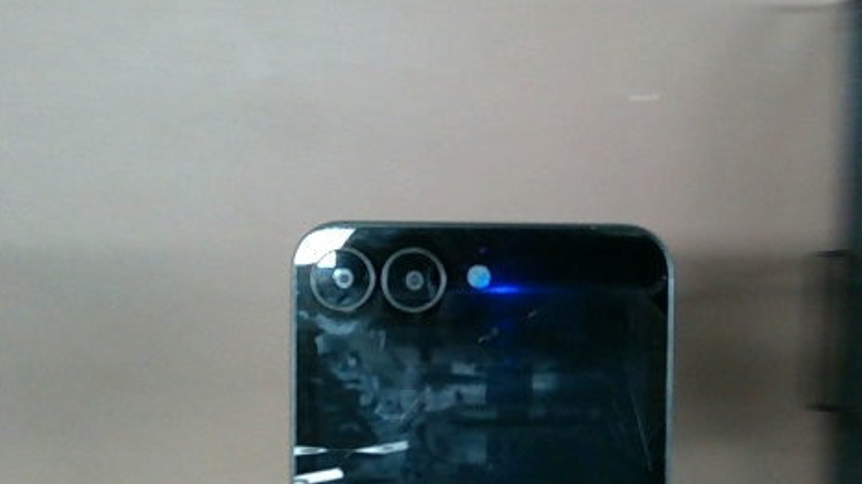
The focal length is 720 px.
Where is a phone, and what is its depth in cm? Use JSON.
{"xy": [486, 364], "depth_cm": 13.8}
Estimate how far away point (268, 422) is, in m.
0.393
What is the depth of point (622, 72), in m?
0.369
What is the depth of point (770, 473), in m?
0.410
